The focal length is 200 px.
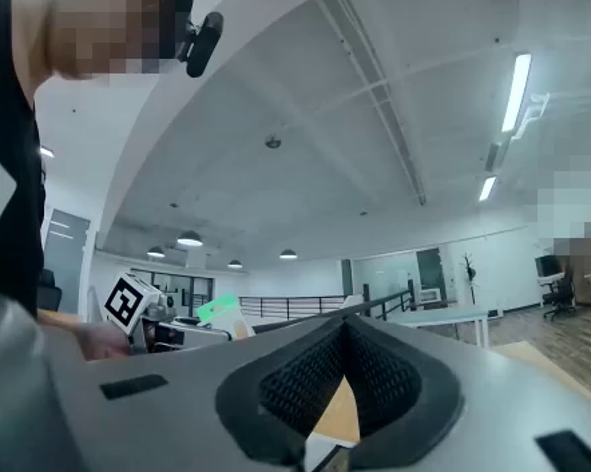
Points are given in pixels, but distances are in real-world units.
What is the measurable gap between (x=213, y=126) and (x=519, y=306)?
7621mm

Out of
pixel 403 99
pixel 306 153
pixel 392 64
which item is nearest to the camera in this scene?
pixel 392 64

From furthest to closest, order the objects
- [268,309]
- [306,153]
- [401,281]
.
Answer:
[268,309]
[401,281]
[306,153]

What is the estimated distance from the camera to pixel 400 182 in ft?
13.858

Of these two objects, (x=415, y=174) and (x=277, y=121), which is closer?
(x=277, y=121)

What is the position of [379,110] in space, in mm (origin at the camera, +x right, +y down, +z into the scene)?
(1068, -1707, 2255)

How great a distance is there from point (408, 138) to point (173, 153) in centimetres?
414.3

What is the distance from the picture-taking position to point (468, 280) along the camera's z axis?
409.7cm

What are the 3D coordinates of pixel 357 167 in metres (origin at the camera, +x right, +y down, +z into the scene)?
(1.232, -1.391, 3.810)

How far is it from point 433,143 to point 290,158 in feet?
8.695

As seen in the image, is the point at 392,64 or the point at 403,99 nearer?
the point at 392,64

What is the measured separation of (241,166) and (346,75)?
8.385ft

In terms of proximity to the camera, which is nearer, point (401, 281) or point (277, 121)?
point (277, 121)

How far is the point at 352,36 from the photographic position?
4.710 ft

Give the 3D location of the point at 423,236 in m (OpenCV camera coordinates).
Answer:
(3.649, 0.055, 5.069)

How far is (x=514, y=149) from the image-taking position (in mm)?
1712

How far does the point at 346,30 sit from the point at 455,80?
154.3 centimetres

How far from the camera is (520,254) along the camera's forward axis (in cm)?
318.6

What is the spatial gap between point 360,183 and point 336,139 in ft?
4.964

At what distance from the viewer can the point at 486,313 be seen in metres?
1.557

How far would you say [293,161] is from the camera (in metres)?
3.657

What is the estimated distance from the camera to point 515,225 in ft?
11.023

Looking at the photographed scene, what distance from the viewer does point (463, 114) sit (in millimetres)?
2032
